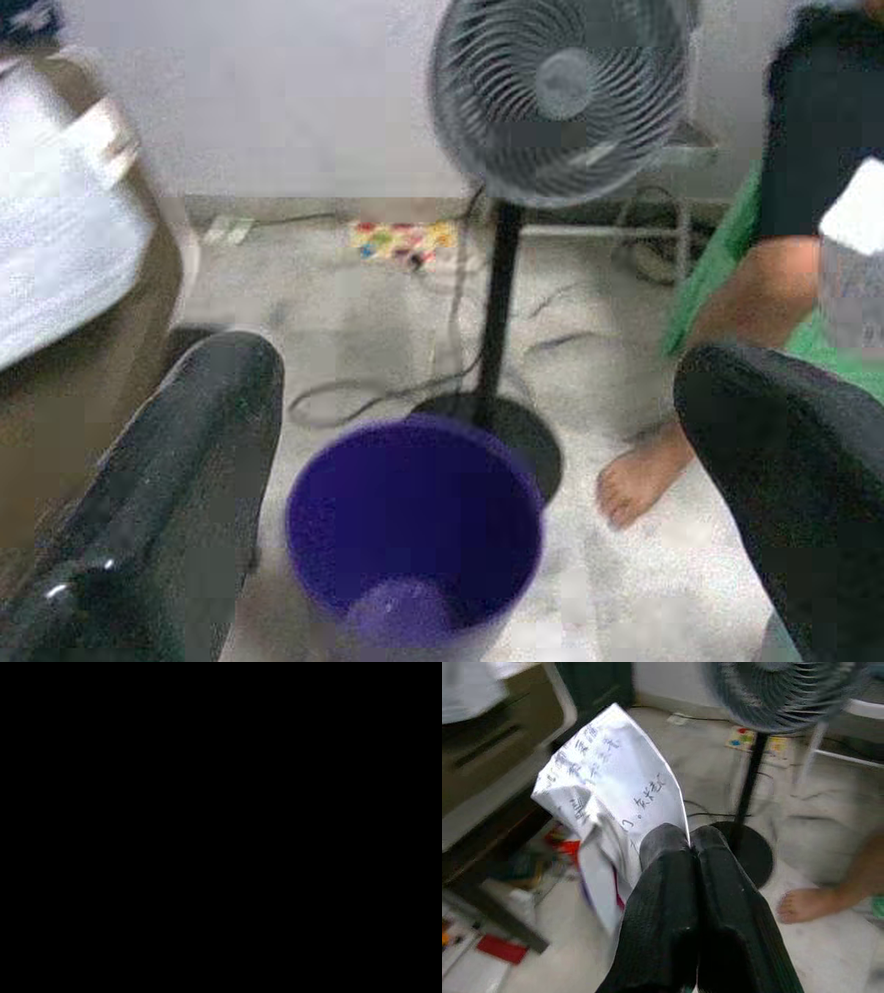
Next: the spot at pixel (549, 607) or the spot at pixel (57, 103), which is closer to the camera? Reply in plain English.
=> Looks like the spot at pixel (57, 103).
please estimate depth for the spot at pixel (630, 610)
No need to be exact. Reply in plain English.
=> Close to 93 centimetres.
Would the spot at pixel (415, 564) be more than 47 centimetres from the camera in this shot?
=> Yes
What's the camera's distance to the spot at pixel (138, 483)? No need to be exact. Reply in plain English.
=> Depth: 6 centimetres.
i need the depth for the spot at pixel (389, 581)
No need to be exact. Reply in plain English.
=> Close to 90 centimetres.
